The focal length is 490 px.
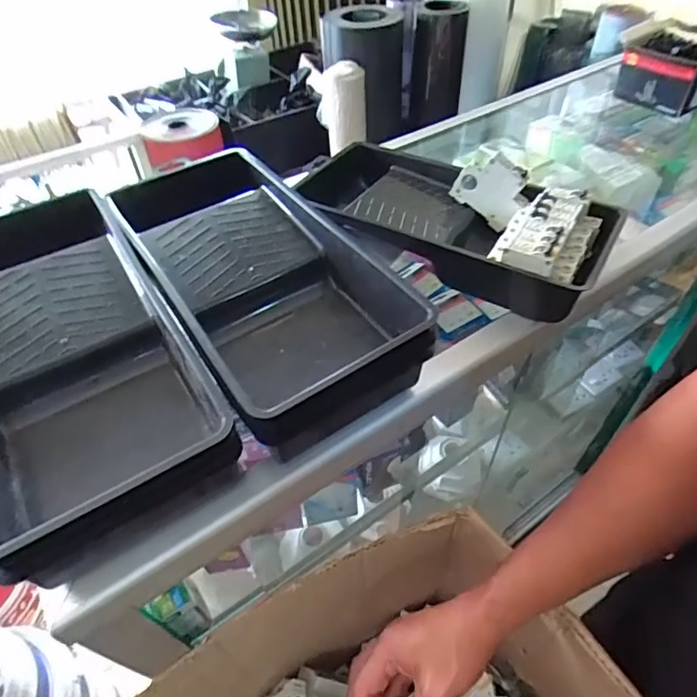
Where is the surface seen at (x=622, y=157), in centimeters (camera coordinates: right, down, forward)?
(46.0, -32.1, 81.6)

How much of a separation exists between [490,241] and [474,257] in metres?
0.141

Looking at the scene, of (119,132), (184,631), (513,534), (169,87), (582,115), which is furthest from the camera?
(169,87)

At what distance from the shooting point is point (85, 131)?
1517 mm

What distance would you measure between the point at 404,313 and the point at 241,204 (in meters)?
0.216

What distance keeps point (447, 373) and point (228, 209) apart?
0.860ft

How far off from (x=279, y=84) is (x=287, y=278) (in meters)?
2.516

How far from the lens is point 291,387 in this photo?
386mm

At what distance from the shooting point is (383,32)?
180.5 cm

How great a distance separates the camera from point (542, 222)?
0.453 meters

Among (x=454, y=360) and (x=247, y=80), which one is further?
(x=247, y=80)

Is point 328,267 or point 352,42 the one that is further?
point 352,42

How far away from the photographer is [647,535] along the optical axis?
1.219 ft

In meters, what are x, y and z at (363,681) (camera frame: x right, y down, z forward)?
(0.013, 0.297, 0.433)

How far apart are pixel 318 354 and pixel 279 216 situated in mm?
153

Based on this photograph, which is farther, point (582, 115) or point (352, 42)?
point (352, 42)

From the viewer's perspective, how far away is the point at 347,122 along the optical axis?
1641 millimetres

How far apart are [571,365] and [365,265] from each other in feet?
2.534

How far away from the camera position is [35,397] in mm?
363

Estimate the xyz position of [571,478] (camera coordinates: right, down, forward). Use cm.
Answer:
(57.1, 33.2, 124.7)

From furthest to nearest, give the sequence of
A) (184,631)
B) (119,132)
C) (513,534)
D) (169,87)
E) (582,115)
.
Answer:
(169,87) → (119,132) → (513,534) → (582,115) → (184,631)

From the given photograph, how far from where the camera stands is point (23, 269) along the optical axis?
42.0 centimetres

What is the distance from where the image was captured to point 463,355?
43.1 cm
